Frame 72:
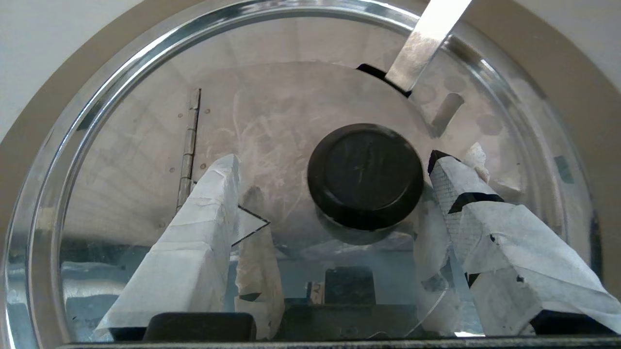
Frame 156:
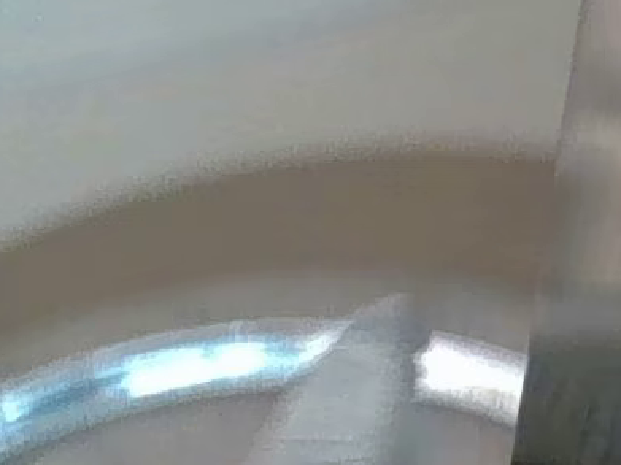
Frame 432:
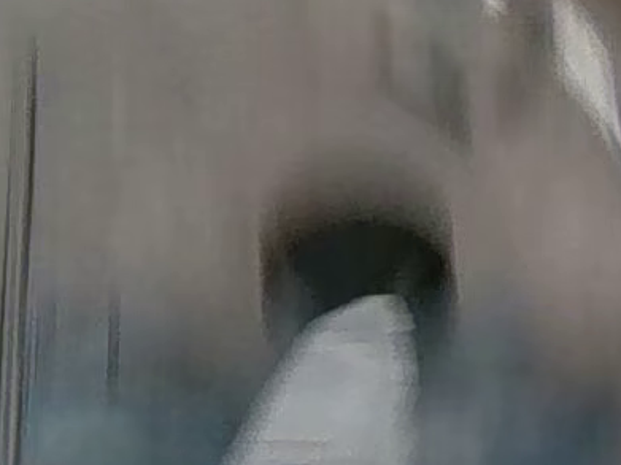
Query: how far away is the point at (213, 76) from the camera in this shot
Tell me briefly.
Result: Estimated at 11.3 inches.
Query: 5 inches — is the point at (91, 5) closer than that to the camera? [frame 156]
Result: no
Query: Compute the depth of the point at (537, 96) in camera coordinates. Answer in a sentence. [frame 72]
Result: The depth is 5.9 inches.
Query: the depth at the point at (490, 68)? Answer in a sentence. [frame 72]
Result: It's about 6.1 inches away.
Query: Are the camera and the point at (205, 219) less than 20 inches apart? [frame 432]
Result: yes
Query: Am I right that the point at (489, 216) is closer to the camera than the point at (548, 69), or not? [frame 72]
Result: yes
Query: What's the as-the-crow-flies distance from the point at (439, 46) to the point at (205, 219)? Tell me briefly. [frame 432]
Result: 3.0 inches
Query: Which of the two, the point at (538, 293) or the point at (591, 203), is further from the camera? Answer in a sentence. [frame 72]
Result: The farther one is the point at (591, 203).
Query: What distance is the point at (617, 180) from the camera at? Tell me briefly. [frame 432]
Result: Somewhere near 10.5 inches.
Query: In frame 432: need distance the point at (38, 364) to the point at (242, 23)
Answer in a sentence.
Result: I'd say 4.0 inches.
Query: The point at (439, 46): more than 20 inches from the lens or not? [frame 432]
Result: no
